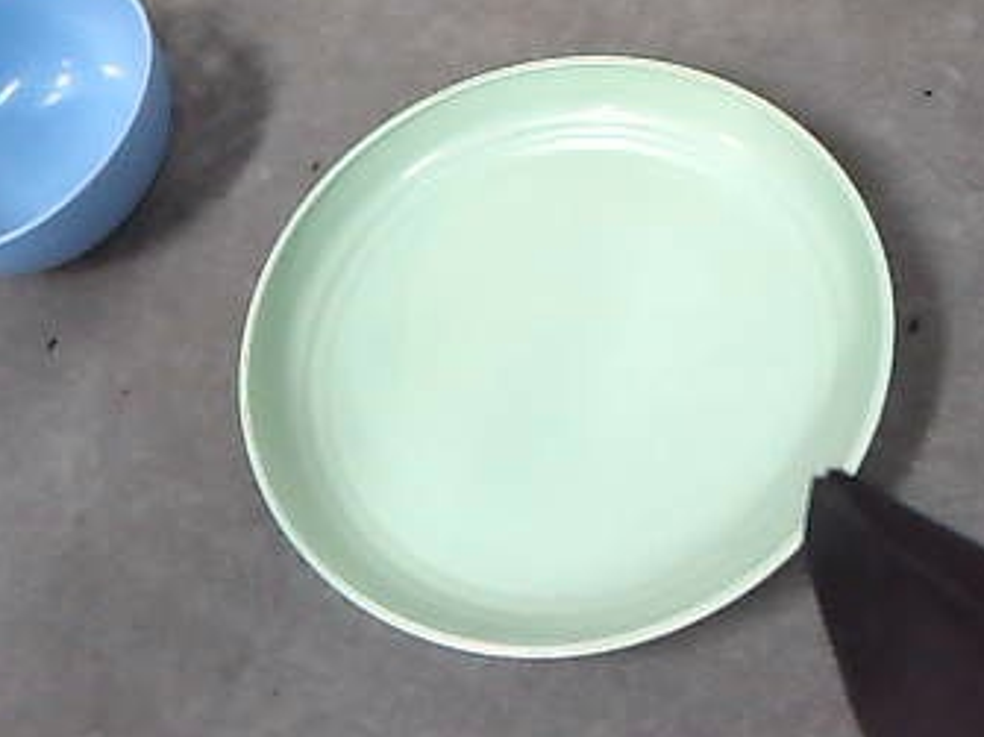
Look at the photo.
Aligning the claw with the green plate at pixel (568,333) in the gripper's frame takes 3 in right and 5 in down.
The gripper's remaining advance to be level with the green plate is 11 in.
